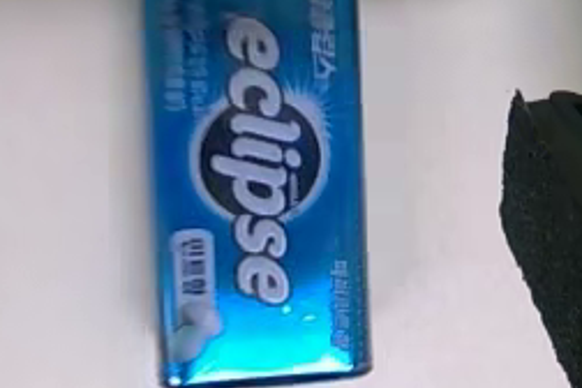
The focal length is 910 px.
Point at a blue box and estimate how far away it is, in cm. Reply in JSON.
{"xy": [248, 33], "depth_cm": 16.1}
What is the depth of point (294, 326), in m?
0.164
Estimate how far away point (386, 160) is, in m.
0.183
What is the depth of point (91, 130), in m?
0.177
